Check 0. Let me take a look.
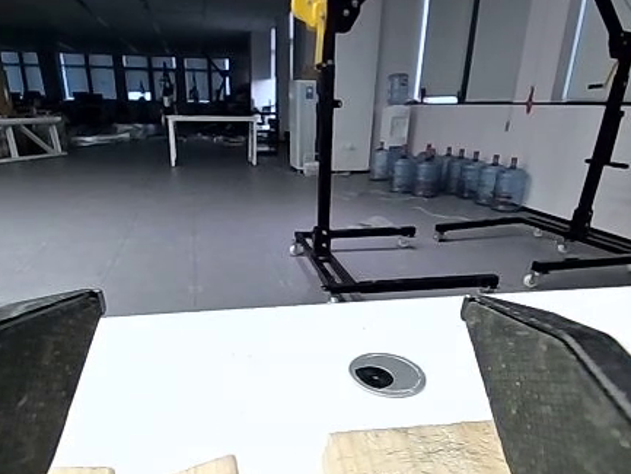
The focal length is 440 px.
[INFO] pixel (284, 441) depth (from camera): 273 mm
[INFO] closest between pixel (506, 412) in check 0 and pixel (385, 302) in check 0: Pixel (506, 412) in check 0
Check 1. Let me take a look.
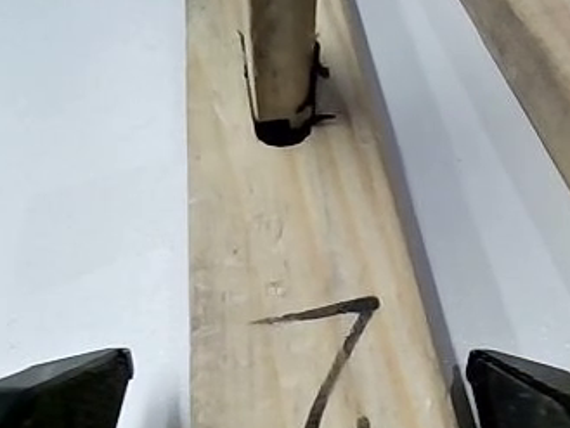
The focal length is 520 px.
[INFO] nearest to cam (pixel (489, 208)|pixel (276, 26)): Pixel (276, 26)
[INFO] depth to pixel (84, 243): 138 mm
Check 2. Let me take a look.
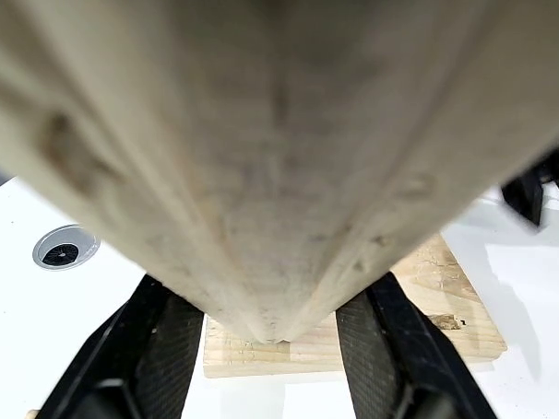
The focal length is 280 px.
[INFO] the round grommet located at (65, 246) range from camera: 253 mm
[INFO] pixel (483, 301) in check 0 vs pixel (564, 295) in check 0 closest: Pixel (483, 301) in check 0
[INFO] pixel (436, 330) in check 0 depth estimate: 420 mm
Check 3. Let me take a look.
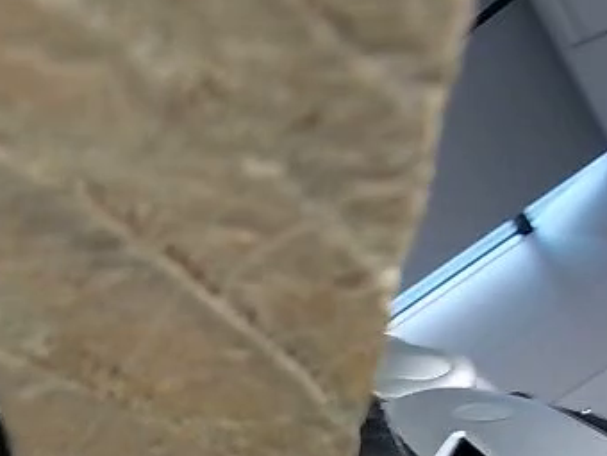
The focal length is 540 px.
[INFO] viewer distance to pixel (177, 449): 49 mm
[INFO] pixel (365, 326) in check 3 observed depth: 51 mm
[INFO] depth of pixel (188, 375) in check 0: 337 mm
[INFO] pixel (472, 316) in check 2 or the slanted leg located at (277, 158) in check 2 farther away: Pixel (472, 316) in check 2
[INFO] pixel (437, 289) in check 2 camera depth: 219 mm
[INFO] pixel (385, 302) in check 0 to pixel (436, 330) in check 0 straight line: 69 mm
